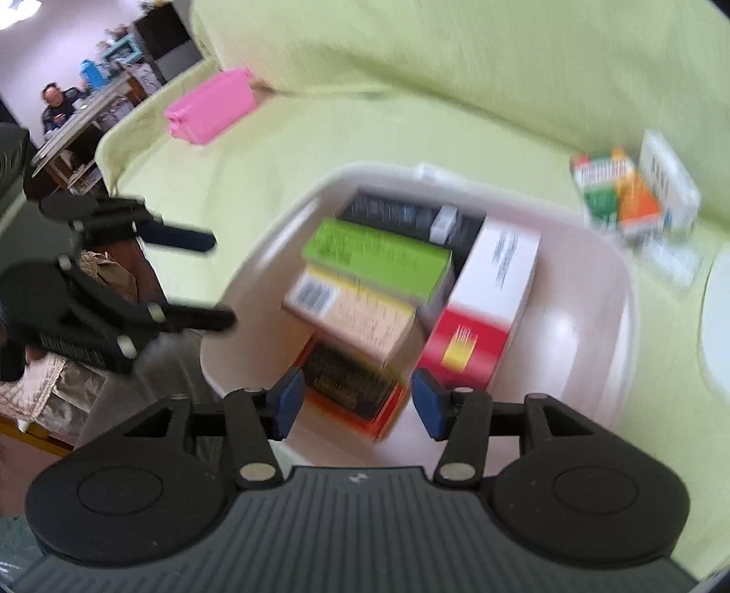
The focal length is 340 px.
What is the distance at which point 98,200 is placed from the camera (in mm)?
179

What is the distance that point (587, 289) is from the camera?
0.229 m

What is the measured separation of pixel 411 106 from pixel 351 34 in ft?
0.644

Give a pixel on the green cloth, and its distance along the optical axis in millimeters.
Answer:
(410, 91), 598 millimeters

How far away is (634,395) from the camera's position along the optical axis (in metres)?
0.217

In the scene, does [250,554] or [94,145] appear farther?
[94,145]

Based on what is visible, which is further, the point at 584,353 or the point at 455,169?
the point at 455,169

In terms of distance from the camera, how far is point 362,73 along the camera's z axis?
24.08 inches

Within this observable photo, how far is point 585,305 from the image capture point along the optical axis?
24.2 centimetres

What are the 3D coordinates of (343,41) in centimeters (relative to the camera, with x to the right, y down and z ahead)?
(-2.8, -51.2, 55.0)

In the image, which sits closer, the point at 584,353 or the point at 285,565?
the point at 285,565

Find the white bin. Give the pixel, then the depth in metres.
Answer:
[607, 292], 0.204 metres

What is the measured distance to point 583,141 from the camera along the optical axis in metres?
0.371

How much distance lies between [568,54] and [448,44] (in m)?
0.205

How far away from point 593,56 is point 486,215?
0.295 m

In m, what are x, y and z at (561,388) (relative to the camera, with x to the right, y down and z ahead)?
(0.175, 0.081, 0.243)

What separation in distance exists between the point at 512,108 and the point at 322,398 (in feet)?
1.619

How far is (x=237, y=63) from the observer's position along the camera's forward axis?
33.35 inches

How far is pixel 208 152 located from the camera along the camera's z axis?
0.725 metres
